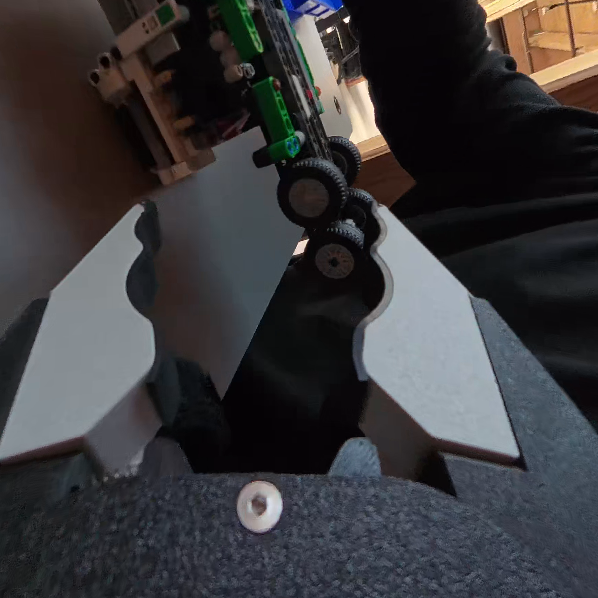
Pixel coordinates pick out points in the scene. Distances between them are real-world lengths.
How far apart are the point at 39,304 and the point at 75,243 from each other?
7.1 cm

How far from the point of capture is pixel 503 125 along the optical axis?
1.199 ft

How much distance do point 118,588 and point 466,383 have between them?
6.2cm

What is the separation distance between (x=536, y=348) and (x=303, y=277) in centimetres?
16.4

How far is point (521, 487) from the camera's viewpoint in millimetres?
64

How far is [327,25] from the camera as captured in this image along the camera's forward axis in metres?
2.88

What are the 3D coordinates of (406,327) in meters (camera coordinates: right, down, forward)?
(0.023, 0.005, 0.087)

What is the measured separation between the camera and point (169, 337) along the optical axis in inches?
7.27

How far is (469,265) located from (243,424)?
0.22 meters

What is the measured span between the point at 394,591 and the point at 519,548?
0.02m

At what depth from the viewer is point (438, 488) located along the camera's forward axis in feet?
0.23

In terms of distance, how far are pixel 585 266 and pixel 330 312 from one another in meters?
0.19

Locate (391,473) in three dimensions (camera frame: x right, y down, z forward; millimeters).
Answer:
(17, 32, 79)

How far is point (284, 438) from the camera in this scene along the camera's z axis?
216mm

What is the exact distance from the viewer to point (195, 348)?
0.658ft

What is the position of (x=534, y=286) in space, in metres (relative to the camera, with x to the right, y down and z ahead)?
(0.166, -0.013, 0.288)

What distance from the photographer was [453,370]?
0.258 feet

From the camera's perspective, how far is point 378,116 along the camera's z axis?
414mm
